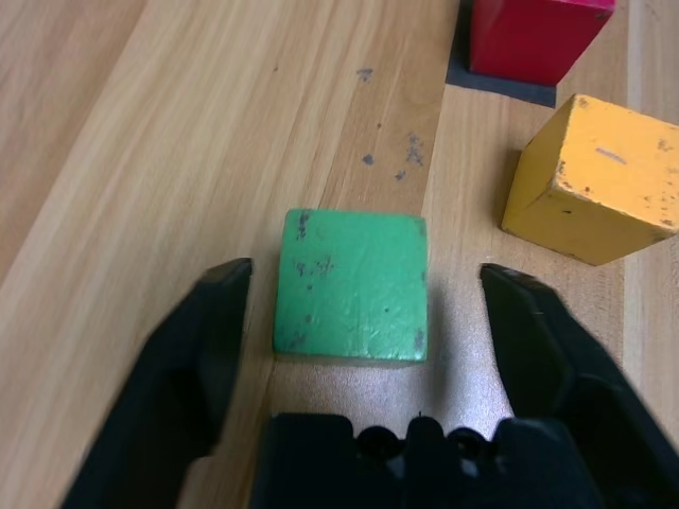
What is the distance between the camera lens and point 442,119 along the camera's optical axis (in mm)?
172

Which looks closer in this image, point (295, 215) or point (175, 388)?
point (175, 388)

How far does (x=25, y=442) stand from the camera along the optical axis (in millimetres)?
126

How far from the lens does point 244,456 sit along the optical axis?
0.419 feet

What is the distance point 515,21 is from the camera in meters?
0.154

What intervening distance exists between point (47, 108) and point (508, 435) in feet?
0.640

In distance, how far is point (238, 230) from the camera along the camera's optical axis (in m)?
0.151

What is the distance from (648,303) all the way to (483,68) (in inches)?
4.43

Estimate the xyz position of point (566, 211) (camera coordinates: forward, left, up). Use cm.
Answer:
(13.0, -7.1, 1.5)

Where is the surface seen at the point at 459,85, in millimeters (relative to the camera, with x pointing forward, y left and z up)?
(178, -51, 74)

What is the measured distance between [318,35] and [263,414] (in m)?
0.157

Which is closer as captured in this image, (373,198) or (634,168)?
(634,168)

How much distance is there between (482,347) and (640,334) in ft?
0.186

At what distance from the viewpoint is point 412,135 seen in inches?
6.63

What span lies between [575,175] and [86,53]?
0.637ft

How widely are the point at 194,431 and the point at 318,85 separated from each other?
14.2cm

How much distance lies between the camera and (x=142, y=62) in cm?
17.4

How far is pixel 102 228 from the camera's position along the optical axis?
149mm

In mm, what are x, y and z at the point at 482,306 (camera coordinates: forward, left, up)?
(146, -50, -17)

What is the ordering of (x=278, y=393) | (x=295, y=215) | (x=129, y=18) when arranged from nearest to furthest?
(x=295, y=215) < (x=278, y=393) < (x=129, y=18)

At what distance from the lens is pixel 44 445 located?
126 millimetres

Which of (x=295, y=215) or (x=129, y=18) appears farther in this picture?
(x=129, y=18)

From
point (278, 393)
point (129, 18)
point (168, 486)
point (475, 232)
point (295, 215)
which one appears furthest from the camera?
point (129, 18)
